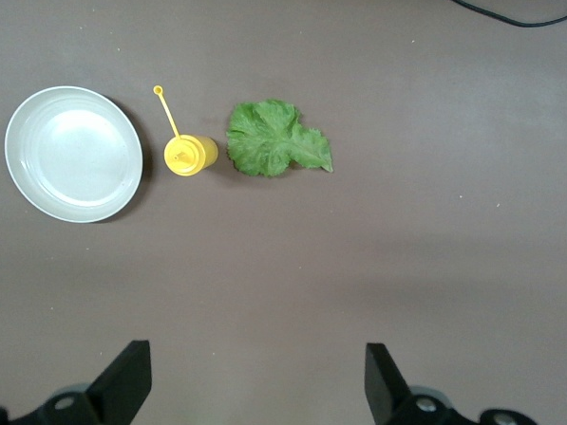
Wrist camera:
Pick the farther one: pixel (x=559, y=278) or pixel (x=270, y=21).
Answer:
Pixel (x=559, y=278) lies farther out.
